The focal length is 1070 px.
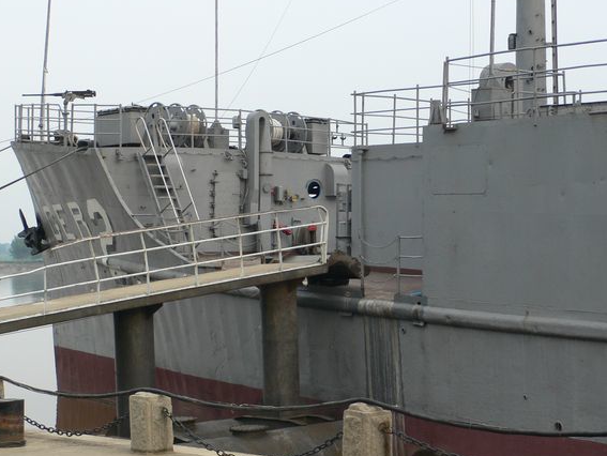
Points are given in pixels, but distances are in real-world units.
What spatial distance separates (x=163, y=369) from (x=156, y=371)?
416 millimetres

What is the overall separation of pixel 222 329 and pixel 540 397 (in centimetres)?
625

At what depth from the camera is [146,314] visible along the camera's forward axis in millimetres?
13995

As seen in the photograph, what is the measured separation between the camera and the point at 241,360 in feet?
54.5

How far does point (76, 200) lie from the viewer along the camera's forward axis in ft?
65.8

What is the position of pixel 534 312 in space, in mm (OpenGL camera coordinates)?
(2644, -961, -12336)

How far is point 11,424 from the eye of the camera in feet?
31.8

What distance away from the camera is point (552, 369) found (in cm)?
1206

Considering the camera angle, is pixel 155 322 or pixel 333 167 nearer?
pixel 155 322

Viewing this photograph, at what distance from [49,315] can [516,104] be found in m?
6.69

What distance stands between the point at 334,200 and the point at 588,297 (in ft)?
34.9

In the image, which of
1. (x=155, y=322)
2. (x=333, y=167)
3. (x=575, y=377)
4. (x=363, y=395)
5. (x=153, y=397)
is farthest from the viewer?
(x=333, y=167)

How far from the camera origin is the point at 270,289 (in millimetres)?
14762

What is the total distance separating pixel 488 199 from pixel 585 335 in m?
2.10

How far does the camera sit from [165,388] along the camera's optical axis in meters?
18.4

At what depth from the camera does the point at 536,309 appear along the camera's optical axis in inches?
485

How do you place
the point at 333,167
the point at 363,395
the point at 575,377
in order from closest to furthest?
the point at 575,377 < the point at 363,395 < the point at 333,167

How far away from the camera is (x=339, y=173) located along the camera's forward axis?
22.3 meters

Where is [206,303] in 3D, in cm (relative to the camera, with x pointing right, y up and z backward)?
(-157, -122, -1730)

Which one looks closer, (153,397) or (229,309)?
(153,397)

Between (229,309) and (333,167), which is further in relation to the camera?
(333,167)

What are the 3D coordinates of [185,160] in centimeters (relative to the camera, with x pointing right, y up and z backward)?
(-217, 125, -1973)

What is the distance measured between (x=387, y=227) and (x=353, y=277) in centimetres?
134
